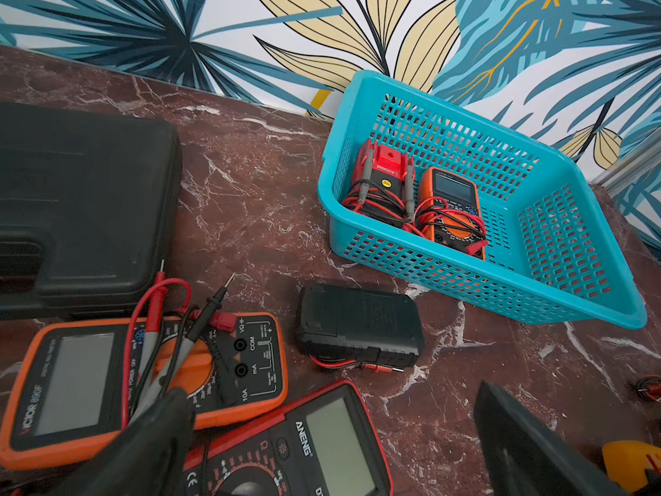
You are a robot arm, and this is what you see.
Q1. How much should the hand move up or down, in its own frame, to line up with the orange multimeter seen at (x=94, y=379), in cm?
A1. down by 8.6cm

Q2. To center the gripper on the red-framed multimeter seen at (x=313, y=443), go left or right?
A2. left

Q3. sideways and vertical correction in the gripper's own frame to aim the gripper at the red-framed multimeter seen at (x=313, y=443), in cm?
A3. left by 1.5cm and down by 14.6cm

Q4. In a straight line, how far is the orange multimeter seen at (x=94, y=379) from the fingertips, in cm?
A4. about 19.6cm

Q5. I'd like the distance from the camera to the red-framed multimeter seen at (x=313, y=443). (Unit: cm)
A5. about 22.2cm

